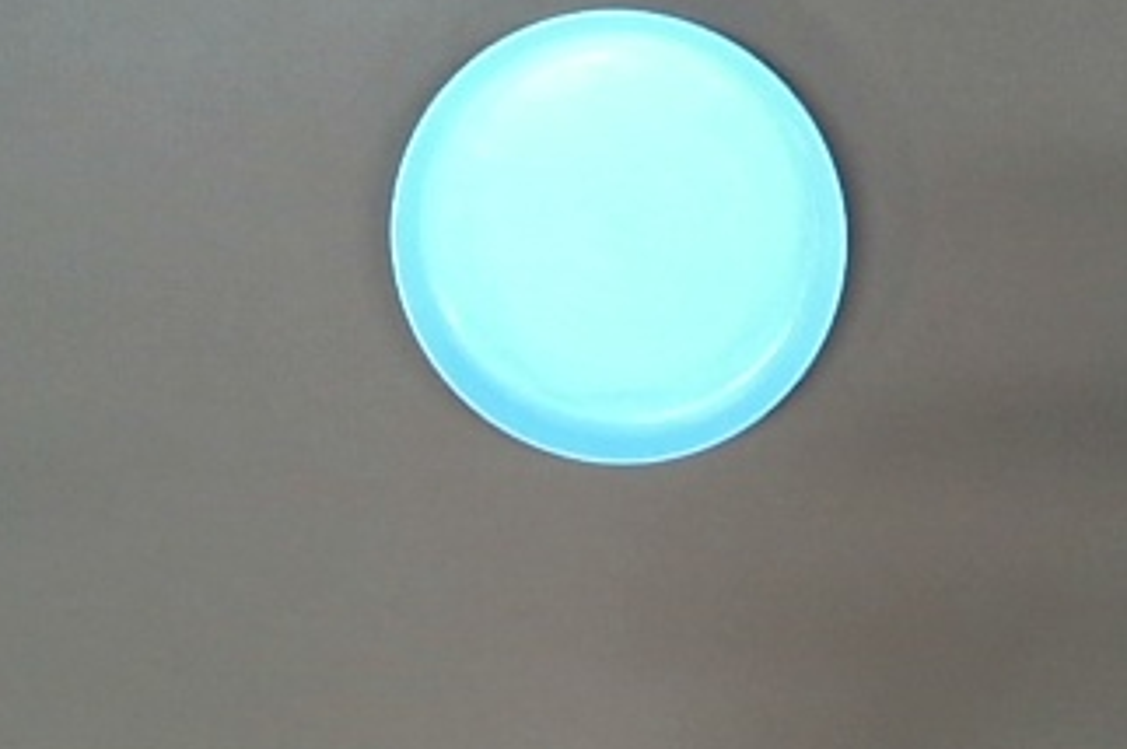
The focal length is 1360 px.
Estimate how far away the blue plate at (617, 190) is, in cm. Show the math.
Actual span ≈ 18.5 cm
Edges: (393, 238), (845, 238)
Span in the image = 845 - 393 = 452 px
Distance from the camera = focal length * actual span / span in the image = 1360 * 18.5 / 452 = 55.7 cm
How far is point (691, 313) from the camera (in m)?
0.573
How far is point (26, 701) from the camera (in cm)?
63.2
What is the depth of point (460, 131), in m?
0.551
